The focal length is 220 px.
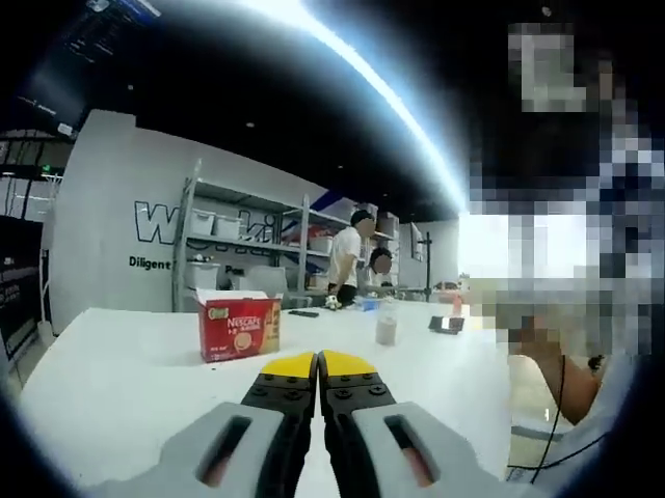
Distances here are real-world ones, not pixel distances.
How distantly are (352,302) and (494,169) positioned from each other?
3.498 m

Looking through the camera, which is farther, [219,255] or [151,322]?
[219,255]

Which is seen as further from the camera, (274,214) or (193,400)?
(274,214)

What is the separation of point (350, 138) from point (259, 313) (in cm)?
269.1

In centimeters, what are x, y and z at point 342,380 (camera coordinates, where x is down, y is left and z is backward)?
(5.0, -0.7, -7.4)

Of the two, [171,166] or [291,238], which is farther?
[291,238]

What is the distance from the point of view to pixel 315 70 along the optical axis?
1.480 meters

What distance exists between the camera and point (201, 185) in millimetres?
1968

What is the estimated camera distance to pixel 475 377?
38.4cm

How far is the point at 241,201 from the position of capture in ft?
8.570

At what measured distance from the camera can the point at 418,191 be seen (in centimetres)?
410.8

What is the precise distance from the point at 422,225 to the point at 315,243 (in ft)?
12.518

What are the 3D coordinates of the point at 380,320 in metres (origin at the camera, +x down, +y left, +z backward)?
(0.250, -0.205, -0.752)

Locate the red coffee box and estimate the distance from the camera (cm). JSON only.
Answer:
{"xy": [238, 326], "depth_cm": 51.9}

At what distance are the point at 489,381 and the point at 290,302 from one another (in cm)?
232.5

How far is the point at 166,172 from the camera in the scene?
2033 millimetres

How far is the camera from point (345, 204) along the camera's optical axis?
178.76 inches

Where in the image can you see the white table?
(125, 394)

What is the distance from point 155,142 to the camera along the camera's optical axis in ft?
6.059
